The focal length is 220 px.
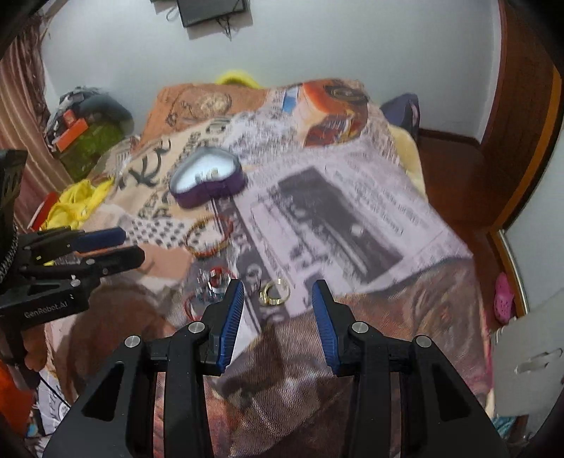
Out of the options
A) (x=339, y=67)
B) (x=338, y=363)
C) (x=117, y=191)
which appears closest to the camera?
(x=338, y=363)

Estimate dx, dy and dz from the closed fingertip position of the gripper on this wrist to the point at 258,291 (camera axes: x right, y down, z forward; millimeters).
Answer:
(-15, 12, 46)

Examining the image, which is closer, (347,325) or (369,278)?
(347,325)

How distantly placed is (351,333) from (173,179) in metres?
0.286

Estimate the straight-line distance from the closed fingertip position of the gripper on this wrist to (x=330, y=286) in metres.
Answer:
0.055

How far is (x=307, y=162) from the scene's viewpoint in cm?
28.6

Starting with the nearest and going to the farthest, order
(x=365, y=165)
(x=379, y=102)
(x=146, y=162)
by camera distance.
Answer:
(x=365, y=165), (x=146, y=162), (x=379, y=102)

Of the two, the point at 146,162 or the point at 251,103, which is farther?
the point at 251,103

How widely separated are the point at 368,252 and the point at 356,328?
0.118 m

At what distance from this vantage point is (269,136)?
1.180 feet

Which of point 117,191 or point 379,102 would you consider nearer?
point 117,191

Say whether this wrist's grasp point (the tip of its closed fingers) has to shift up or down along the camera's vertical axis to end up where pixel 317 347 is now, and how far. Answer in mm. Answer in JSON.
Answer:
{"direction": "down", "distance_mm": 43}

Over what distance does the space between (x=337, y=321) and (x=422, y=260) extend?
138mm

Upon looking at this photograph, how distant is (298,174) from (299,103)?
413 mm

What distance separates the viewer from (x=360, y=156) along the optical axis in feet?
0.956

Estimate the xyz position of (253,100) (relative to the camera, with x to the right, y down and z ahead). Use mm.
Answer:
(-70, -435, 622)

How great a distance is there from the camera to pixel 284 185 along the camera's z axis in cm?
26.4

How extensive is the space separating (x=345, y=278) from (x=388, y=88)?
1.566m

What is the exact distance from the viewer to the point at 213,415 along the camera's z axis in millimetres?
108

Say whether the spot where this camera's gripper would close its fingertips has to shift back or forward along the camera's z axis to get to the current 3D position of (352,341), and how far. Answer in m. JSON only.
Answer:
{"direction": "back", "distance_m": 0.058}

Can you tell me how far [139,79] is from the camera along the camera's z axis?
1.053 meters

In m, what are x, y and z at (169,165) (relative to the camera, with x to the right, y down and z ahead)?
(-0.190, -0.122, 0.348)

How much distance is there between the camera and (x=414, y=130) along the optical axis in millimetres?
1050

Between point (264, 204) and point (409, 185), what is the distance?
0.193 metres

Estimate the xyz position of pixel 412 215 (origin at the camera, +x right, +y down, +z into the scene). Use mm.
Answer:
(149, -19, 201)

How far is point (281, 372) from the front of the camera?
126 millimetres

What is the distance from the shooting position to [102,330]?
15.1 cm
